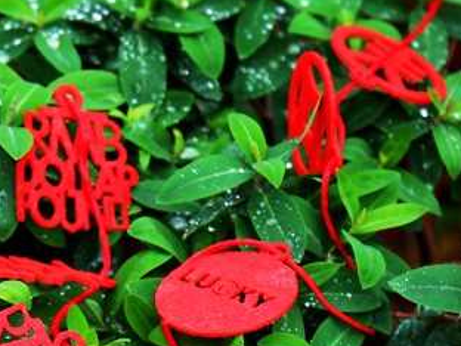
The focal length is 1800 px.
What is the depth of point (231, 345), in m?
0.56
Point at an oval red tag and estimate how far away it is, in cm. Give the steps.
Location: (226, 293)
Endpoints: (155, 303), (296, 283)
Size in pixels = sqrt((296 - 155)**2 + (303 - 283)**2) = 142 px
Physical size ~ 4.4 cm
Depth = focal length * physical size / size in pixels = 1800 * 4.4 / 142 = 55.8 cm
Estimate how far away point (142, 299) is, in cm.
56.8
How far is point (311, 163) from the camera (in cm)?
59.7
